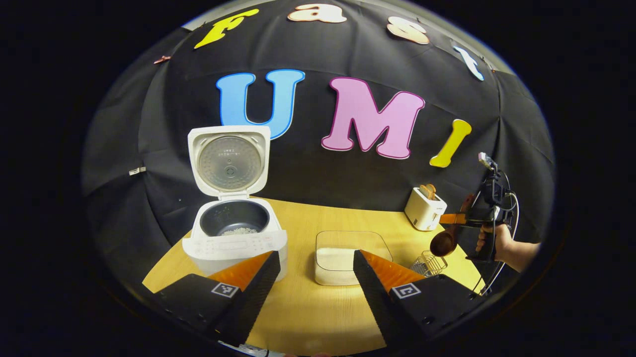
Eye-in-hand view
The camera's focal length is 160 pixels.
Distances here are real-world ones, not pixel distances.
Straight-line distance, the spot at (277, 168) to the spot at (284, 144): 12.6 centimeters.
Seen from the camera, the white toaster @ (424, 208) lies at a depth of 58.9 centimeters.
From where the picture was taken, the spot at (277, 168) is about 63.9 centimeters away.
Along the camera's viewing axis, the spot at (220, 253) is 22.1 centimeters out.
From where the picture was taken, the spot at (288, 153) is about 59.4 centimeters away.
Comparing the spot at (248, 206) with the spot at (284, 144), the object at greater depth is the spot at (284, 144).
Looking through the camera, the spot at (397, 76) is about 38.7 centimeters away.
